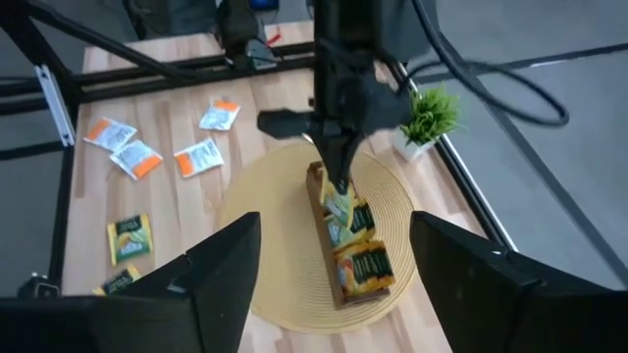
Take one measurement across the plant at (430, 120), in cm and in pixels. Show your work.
Actual size ~ 8.5 cm
Edges: (424, 93), (435, 139)
Apparent size = sqrt((435 - 424)**2 + (139 - 93)**2) = 47 px
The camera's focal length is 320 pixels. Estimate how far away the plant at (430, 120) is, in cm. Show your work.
Distance from the camera = focal length * actual size / apparent size = 320 * 8.5 / 47 = 57.9 cm
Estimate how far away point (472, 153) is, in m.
1.765
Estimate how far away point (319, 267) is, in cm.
54.1
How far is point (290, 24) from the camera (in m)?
0.872
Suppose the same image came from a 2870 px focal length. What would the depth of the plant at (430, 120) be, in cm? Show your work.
Distance from the camera = focal length * actual size / apparent size = 2870 * 8.5 / 47 = 519.0 cm
